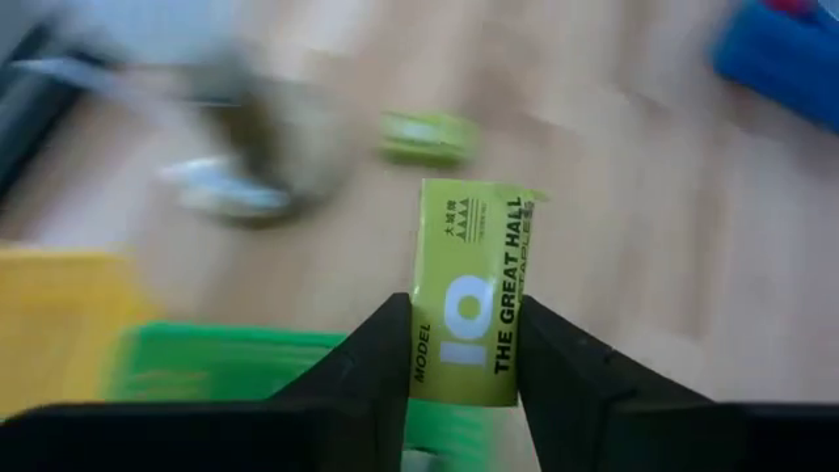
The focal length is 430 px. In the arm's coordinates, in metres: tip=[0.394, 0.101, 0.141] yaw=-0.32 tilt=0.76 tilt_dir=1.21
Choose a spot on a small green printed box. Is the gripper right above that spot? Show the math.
Small green printed box: pixel (475, 295)
Where the gripper would land: (462, 313)
Gap right in the image ~ 0.000 m
Gap up in the image ~ 0.000 m
Image right, in the arm's axes = (cos(yaw), sin(yaw)) = (cos(-0.32), sin(-0.32)) = (0.949, -0.315)
Image up, in the arm's axes = (-sin(yaw), cos(yaw)) = (0.315, 0.949)
Move = gap right * image right + gap up * image up = 0.000 * (0.949, -0.315) + 0.000 * (0.315, 0.949) = (0.000, 0.000) m
Goal = tip + move = (0.394, 0.101) + (0.000, 0.000) = (0.394, 0.101) m
Distance to move = sqrt(0.000**2 + 0.000**2) = 0.000 m
Lined up (within 0.02 m)? 0.000 < 0.02, so yes
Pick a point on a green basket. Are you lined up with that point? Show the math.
Green basket: pixel (224, 374)
Where the gripper would land: (462, 313)
Gap right in the image ~ -0.104 m
Gap up in the image ~ -0.005 m
Image right, in the arm's axes = (cos(yaw), sin(yaw)) = (cos(-0.32), sin(-0.32)) = (0.949, -0.315)
Image up, in the arm's axes = (-sin(yaw), cos(yaw)) = (0.315, 0.949)
Move = gap right * image right + gap up * image up = -0.104 * (0.949, -0.315) + (-0.005) * (0.315, 0.949) = (-0.100, 0.028) m
Goal = tip + move = (0.394, 0.101) + (-0.100, 0.028) = (0.294, 0.129) m
Distance to move = sqrt((-0.100)**2 + 0.028**2) = 0.104 m
Lined up (within 0.02 m)? 0.104 >= 0.02, so no
